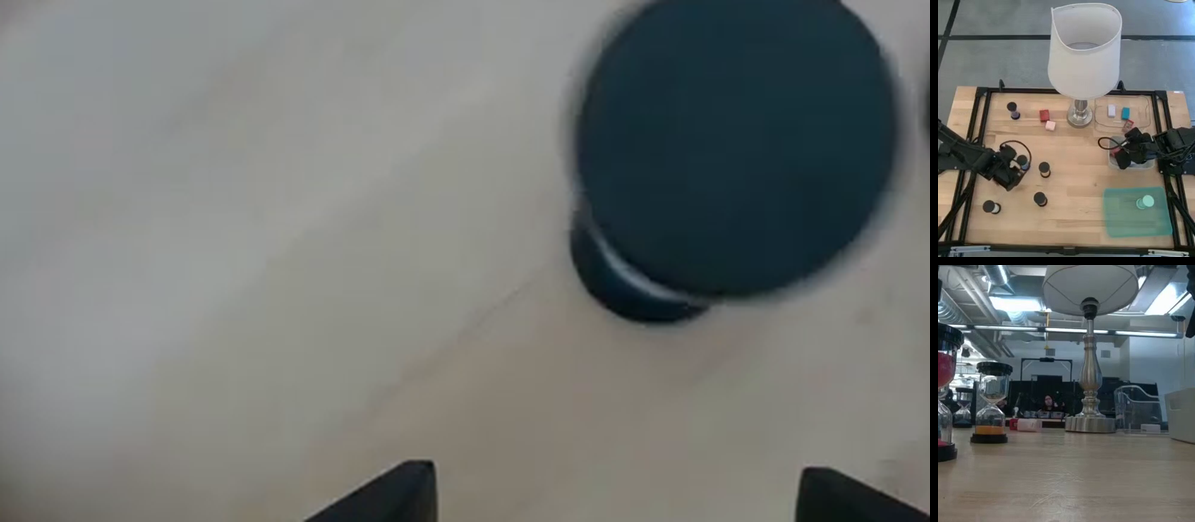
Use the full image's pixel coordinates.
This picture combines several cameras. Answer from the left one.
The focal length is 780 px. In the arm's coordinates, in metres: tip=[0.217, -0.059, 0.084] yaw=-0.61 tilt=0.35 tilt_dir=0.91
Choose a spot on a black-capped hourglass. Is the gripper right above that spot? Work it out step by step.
Black-capped hourglass: pixel (732, 127)
Where the gripper would land: (573, 436)
Error right in the image ≈ 0.016 m
Error up in the image ≈ 0.052 m
Image right, in the arm's axes = (cos(yaw), sin(yaw)) = (cos(-0.61), sin(-0.61)) = (0.820, -0.573)
Image up, in the arm's axes = (-sin(yaw), cos(yaw)) = (0.573, 0.820)
Move = error right × image right + error up × image up = 0.016 × (0.820, -0.573) + 0.052 × (0.573, 0.820) = (0.043, 0.033) m
New position = tip + move = (0.217, -0.059) + (0.043, 0.033) = (0.260, -0.026) m
Distance to move = √(0.043² + 0.033²) = 0.054 m
Lined up (within 0.02 m)? 0.054 ≥ 0.02, so no
